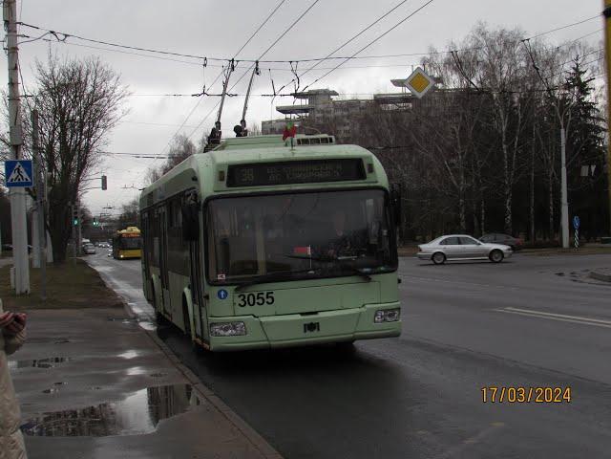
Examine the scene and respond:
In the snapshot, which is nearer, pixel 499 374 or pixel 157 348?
pixel 499 374

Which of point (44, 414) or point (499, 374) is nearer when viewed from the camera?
point (44, 414)

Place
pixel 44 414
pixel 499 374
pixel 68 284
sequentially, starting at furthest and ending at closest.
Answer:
pixel 68 284 → pixel 499 374 → pixel 44 414

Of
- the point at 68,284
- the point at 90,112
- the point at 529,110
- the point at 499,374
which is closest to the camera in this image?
the point at 499,374

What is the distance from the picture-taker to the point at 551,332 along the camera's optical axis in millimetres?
11258

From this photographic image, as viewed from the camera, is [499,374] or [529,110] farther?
[529,110]

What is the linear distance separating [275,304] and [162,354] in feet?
9.29

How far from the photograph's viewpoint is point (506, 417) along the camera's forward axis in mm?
6383

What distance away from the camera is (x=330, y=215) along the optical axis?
9.00 m

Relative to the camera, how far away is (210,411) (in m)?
6.88

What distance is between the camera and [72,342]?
1180cm

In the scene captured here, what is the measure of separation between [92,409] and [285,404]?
193 cm

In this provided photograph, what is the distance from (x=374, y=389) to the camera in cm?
781

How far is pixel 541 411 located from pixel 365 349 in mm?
4250

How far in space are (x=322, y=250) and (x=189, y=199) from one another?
6.79ft

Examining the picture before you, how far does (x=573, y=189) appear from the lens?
5572 cm

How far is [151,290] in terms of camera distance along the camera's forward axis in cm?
1592

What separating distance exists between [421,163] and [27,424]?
177 feet

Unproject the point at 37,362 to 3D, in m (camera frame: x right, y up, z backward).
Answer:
(-3.66, -1.82, -9.76)

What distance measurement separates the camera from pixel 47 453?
5562 mm

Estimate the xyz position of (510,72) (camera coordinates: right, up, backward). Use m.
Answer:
(14.31, 10.97, -49.91)

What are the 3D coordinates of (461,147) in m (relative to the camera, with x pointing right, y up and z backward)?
(11.61, 6.07, -53.12)

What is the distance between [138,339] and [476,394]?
682cm
